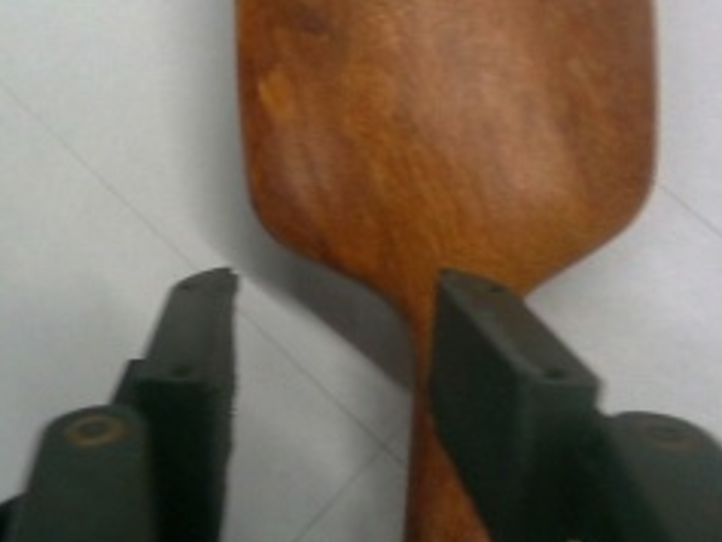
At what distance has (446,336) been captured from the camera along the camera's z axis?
9.4 centimetres

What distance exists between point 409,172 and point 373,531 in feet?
0.27

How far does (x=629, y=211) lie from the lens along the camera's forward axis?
0.405 ft

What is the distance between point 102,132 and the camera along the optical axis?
16.6 cm

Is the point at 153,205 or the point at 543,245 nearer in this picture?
the point at 543,245

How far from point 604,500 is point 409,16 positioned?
93 millimetres

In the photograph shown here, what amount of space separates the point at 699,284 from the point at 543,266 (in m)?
0.07

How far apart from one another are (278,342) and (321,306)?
0.045 ft

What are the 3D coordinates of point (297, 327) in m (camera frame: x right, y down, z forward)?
(-0.016, 0.014, 0.161)

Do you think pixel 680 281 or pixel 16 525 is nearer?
pixel 16 525

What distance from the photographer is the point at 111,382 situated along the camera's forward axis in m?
0.15

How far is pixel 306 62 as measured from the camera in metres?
0.13

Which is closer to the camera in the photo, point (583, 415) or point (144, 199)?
point (583, 415)

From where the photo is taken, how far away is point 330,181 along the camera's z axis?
129 millimetres

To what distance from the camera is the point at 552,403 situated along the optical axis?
74 mm

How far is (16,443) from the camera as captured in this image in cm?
15.0

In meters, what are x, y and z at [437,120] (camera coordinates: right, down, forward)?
(0.014, -0.028, 0.127)

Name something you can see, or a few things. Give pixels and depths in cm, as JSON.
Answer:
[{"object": "blade", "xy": [443, 95], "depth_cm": 12.7}]
